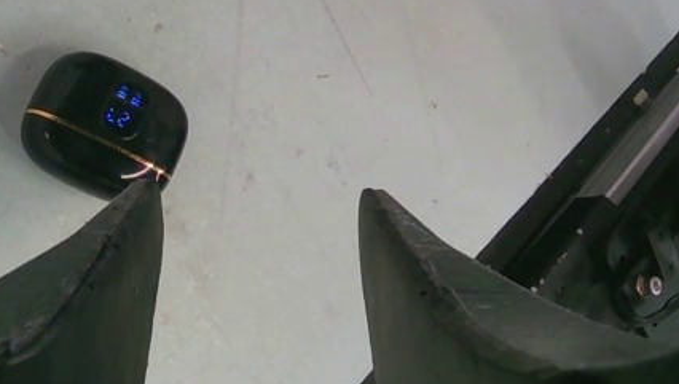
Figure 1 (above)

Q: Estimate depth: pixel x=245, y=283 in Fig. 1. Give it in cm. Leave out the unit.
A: 26.8
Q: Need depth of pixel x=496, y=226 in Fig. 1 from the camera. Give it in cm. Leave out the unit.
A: 34.9
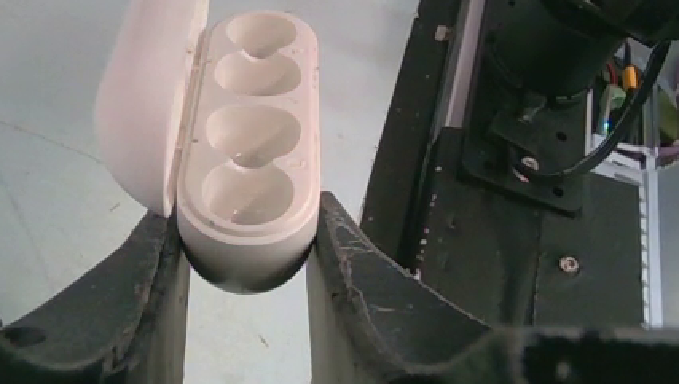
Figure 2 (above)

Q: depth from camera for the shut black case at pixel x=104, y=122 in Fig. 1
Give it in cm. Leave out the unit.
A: 21.5
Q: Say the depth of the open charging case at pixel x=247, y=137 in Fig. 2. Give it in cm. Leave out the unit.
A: 12.0
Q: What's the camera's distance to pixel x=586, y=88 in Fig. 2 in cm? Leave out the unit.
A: 41.0
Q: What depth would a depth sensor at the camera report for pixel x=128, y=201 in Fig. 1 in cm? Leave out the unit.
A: 13.2
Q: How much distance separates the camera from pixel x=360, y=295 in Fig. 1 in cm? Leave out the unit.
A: 29.9
